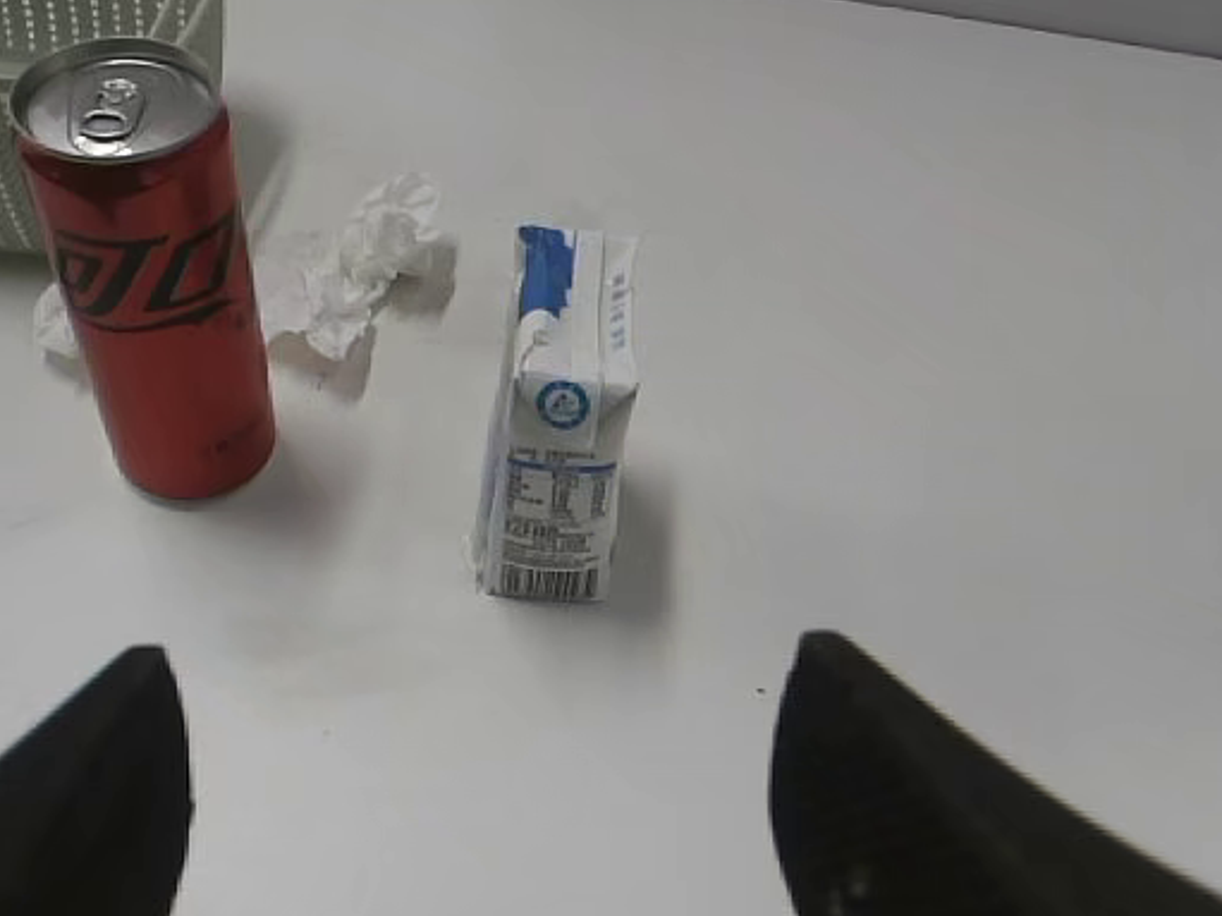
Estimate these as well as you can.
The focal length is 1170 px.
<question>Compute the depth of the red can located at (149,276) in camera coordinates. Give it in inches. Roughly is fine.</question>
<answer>I'd say 12 in.</answer>
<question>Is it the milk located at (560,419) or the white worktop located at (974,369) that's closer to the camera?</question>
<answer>The milk, it seems.</answer>
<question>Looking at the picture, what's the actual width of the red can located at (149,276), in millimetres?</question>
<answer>Looks like 54 mm.</answer>
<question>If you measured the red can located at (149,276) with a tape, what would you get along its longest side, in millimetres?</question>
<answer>Roughly 143 mm at its longest.</answer>
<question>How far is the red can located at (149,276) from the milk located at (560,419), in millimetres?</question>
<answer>Looks like 117 mm.</answer>
